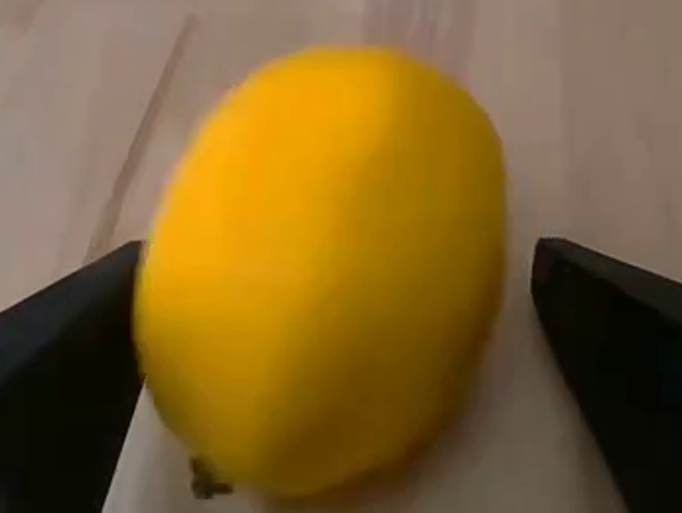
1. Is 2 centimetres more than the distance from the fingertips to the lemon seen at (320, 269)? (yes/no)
no
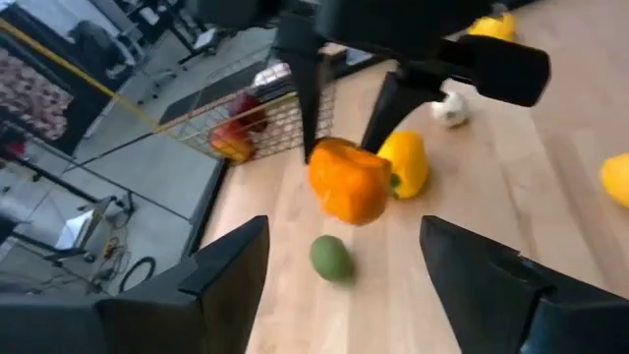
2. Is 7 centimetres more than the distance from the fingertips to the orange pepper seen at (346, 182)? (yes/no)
yes
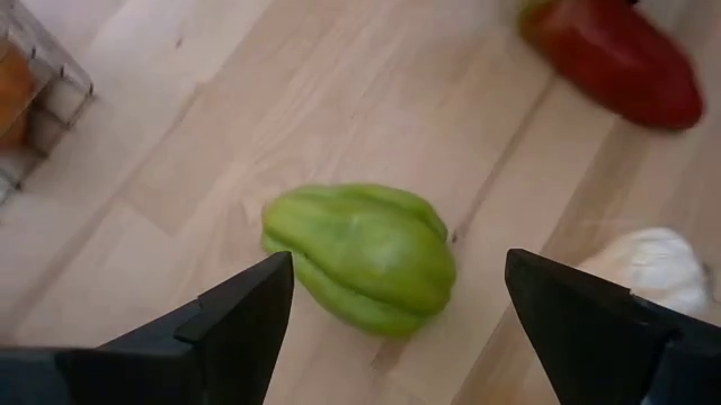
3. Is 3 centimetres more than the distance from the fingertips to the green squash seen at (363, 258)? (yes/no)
no
